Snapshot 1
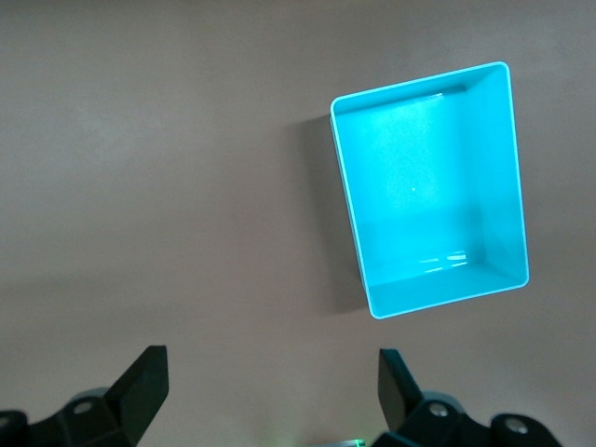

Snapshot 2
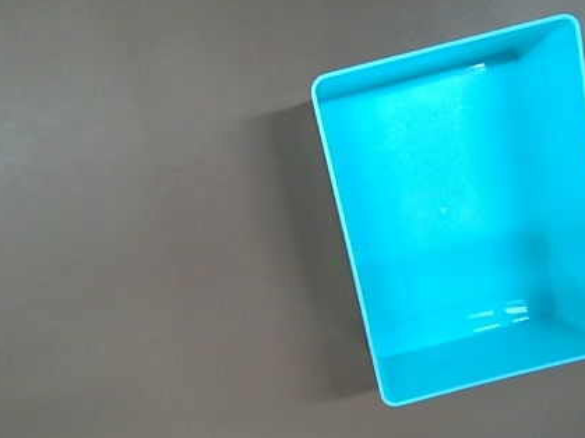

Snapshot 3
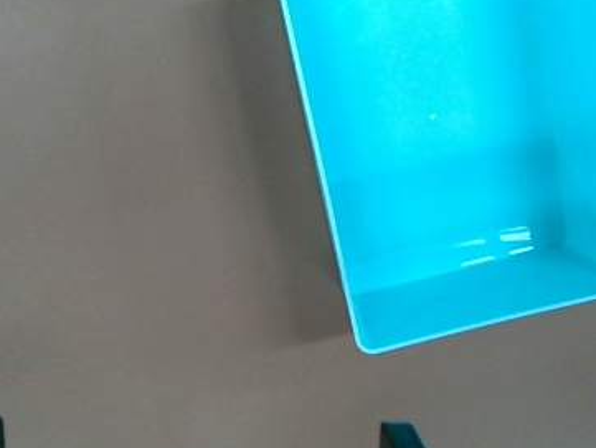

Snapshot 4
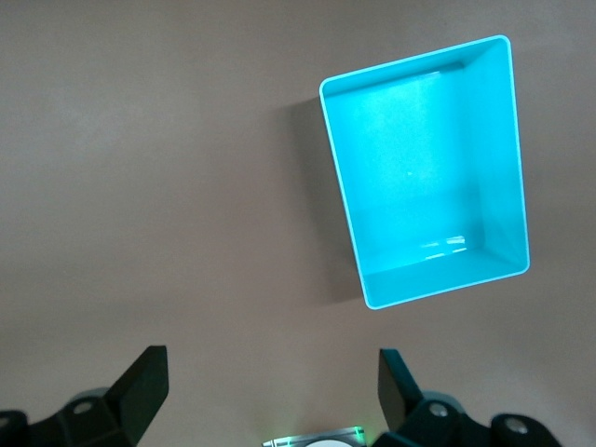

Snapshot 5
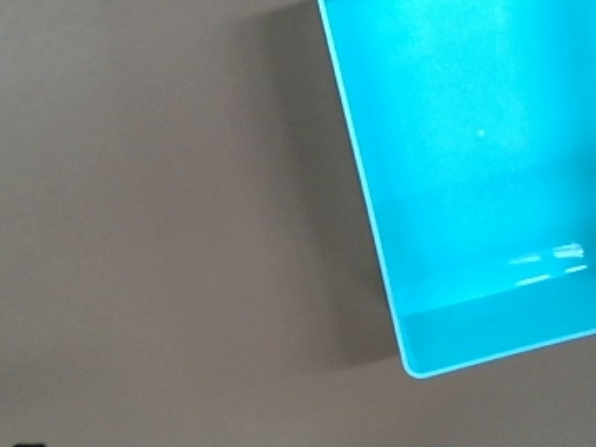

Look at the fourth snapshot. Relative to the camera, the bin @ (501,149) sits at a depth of 501 mm.
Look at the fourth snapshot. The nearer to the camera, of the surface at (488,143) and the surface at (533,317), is the surface at (488,143).
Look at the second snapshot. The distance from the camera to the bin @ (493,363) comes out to 543 mm.
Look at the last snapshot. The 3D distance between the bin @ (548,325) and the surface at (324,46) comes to 300 mm.
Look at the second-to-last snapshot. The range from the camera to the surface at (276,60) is 528 mm.
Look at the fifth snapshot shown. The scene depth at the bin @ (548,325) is 533 mm.
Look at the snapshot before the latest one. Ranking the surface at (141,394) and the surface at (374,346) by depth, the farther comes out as the surface at (374,346).
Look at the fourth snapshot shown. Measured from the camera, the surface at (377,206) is 583 mm away.
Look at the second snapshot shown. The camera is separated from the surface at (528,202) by 603 mm.
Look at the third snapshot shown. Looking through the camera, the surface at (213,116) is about 569 mm away.
